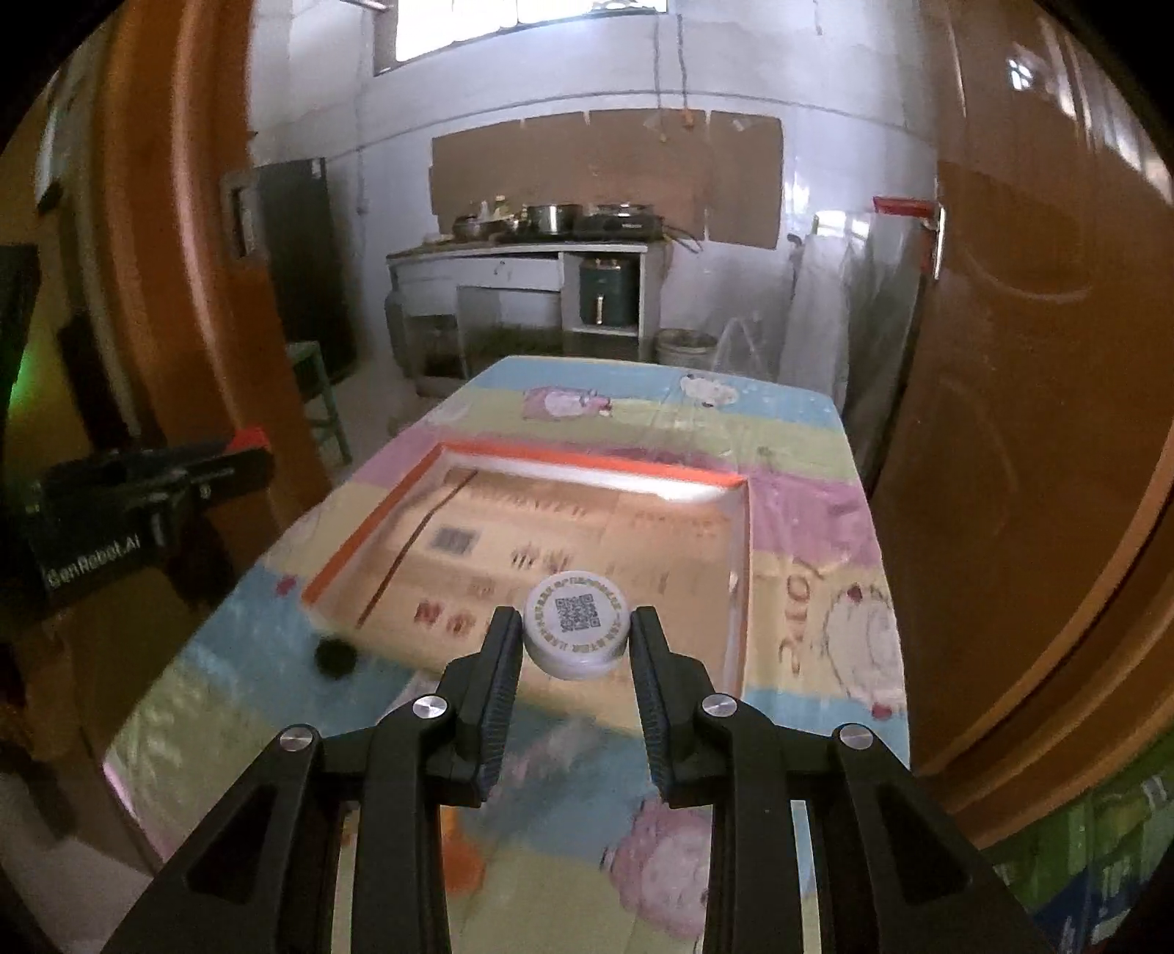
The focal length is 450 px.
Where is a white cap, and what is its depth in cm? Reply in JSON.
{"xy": [577, 614], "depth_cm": 12.0}
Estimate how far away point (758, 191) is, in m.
1.55
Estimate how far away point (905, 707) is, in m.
0.22
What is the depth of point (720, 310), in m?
1.90
